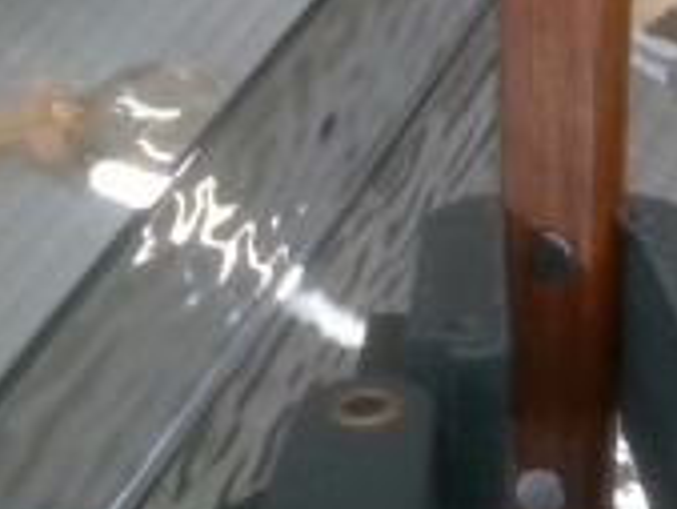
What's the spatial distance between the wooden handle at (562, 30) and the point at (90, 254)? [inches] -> I'd say 8.4 inches.
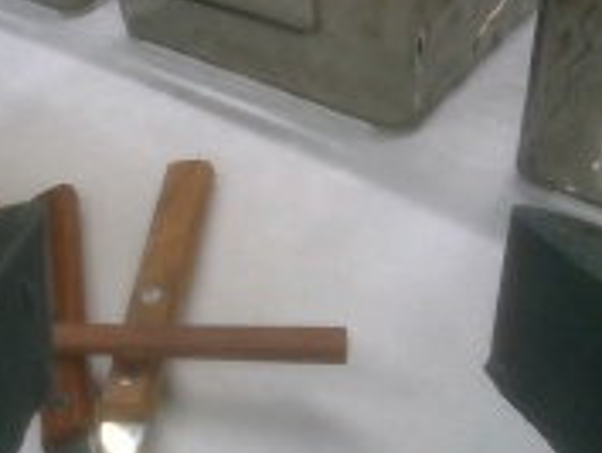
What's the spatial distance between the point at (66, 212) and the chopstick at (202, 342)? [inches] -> I'd say 3.2 inches.
